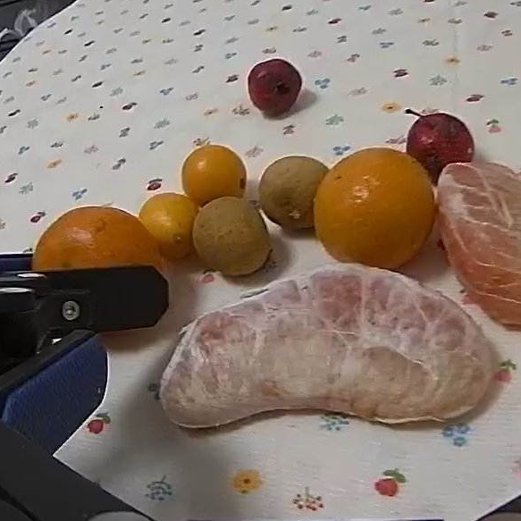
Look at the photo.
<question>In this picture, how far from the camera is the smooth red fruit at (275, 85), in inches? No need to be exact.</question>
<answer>Estimated at 12 in.</answer>
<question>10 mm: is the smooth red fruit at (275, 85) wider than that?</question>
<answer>yes</answer>
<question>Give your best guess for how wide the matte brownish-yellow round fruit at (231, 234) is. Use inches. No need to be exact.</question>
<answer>Something like 1 in.</answer>
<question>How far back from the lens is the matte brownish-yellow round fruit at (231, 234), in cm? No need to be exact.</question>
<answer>It's roughly 22 cm from the lens.</answer>
